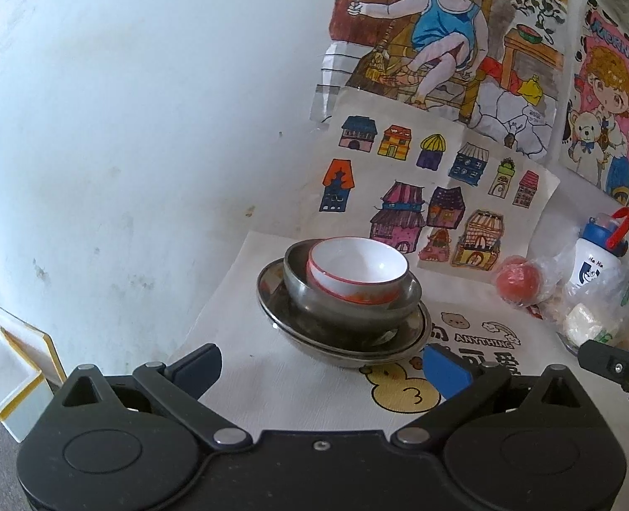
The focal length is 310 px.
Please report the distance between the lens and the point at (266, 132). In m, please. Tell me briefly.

Along the camera's viewing axis, the point at (266, 132) is 0.408 m out.

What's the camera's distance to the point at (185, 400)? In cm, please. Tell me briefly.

In camera coordinates, the point at (185, 400) has a depth of 7.1 cm.

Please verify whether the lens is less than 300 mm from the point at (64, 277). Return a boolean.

false

